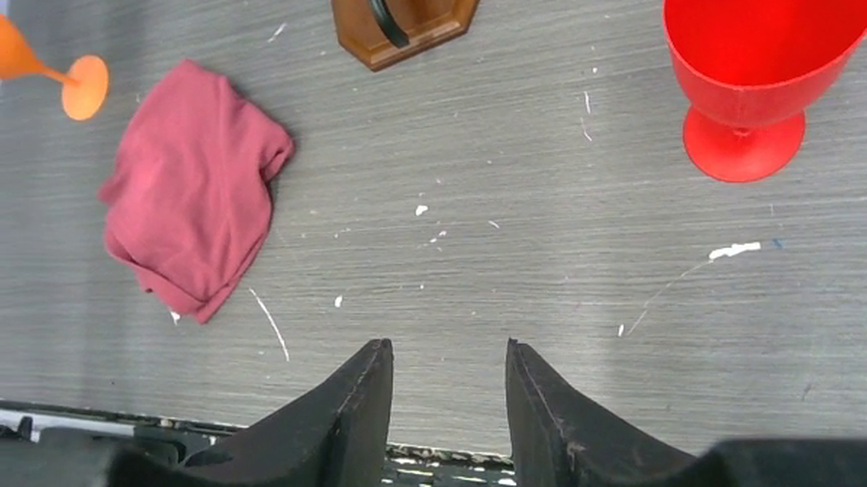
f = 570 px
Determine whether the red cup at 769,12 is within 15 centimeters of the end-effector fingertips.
No
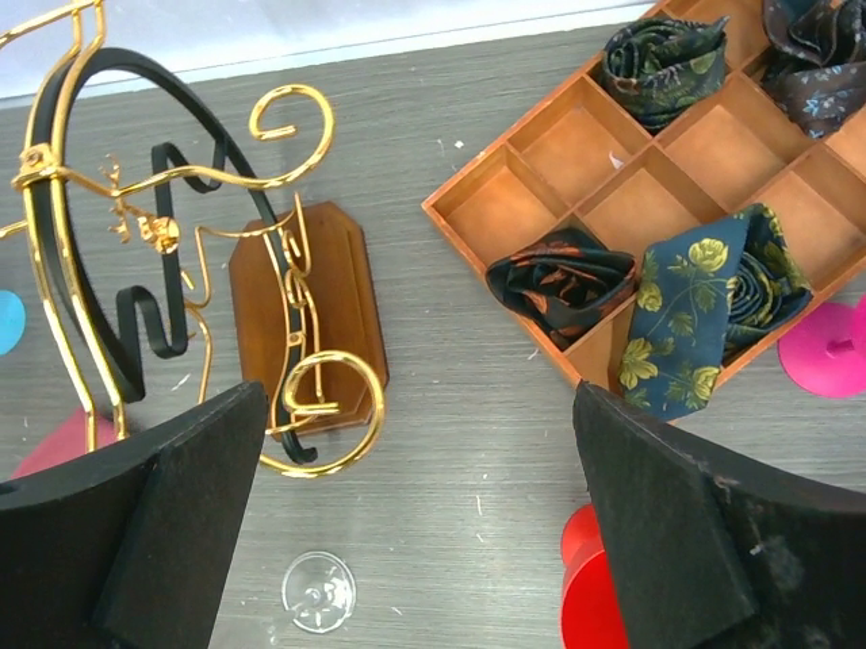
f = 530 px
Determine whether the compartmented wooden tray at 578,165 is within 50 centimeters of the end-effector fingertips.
Yes
